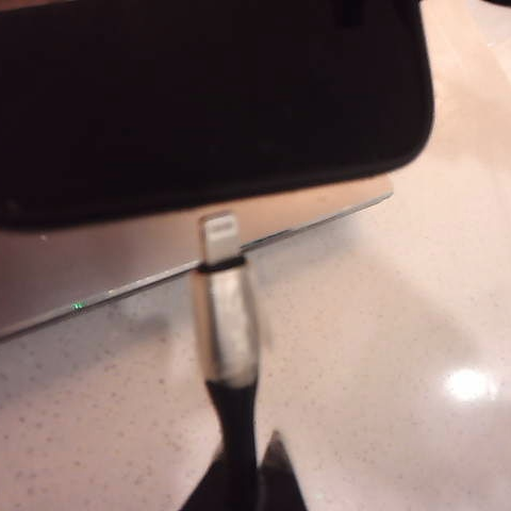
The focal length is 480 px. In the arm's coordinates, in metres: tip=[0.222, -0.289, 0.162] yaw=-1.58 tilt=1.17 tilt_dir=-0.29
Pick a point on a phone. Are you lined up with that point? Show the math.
Phone: at (186, 96)
Where the gripper would land if lowered vertically: (126, 494)
Gap right in the image ≈ -0.037 m, ignoring height (the point only appears right of the landing spot because of the viewpoint)
Gap up in the image ≈ 0.034 m
Image right, in the arm's axes = (cos(yaw), sin(yaw)) = (cos(-1.58), sin(-1.58)) = (-0.009, -1.000)
Image up, in the arm's axes = (-sin(yaw), cos(yaw)) = (1.000, -0.009)
Move = gap right × image right + gap up × image up = -0.037 × (-0.009, -1.000) + 0.034 × (1.000, -0.009) = (0.034, 0.037) m
New position = tip + move = (0.222, -0.289) + (0.034, 0.037) = (0.256, -0.252) m
Distance to move = √(0.034² + 0.037²) = 0.050 m
Lined up (within 0.02 m)? 0.050 ≥ 0.02, so no
